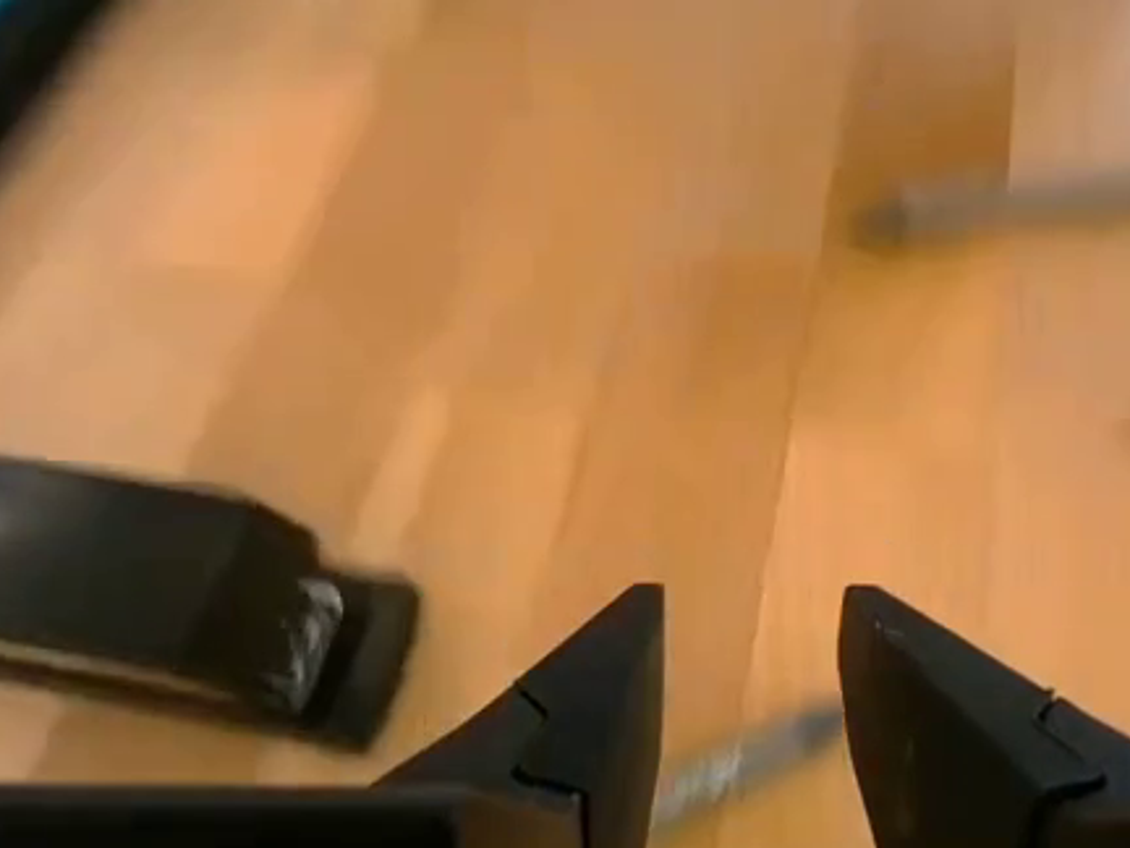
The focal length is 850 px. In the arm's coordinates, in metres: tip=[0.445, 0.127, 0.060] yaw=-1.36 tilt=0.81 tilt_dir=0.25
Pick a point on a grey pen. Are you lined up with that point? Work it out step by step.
Grey pen: pixel (788, 742)
Where the gripper would land, going straight down: (748, 723)
Gap right in the image ≈ 0.008 m
Gap up in the image ≈ -0.004 m
Image right, in the arm's axes = (cos(yaw), sin(yaw)) = (cos(-1.36), sin(-1.36)) = (0.209, -0.978)
Image up, in the arm's axes = (-sin(yaw), cos(yaw)) = (0.978, 0.209)
Move = gap right * image right + gap up * image up = 0.008 * (0.209, -0.978) + (-0.004) * (0.978, 0.209) = (-0.002, -0.009) m
Goal = tip + move = (0.445, 0.127) + (-0.002, -0.009) = (0.443, 0.118) m
Length of the move = sqrt((-0.002)^2 + (-0.009)^2) = 0.009 m
Lined up (within 0.02 m)? 0.009 < 0.02, so yes
